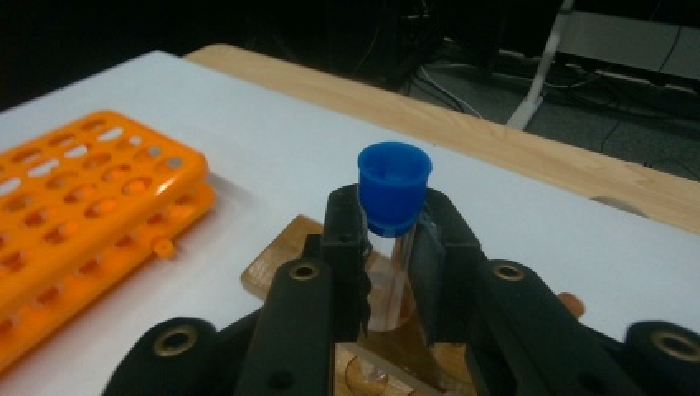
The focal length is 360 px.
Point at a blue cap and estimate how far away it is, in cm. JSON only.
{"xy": [395, 165], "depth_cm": 7.2}
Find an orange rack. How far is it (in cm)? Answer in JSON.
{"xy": [106, 190], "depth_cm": 21.1}
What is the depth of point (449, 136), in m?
0.363
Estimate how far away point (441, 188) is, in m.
0.278
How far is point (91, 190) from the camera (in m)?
0.214
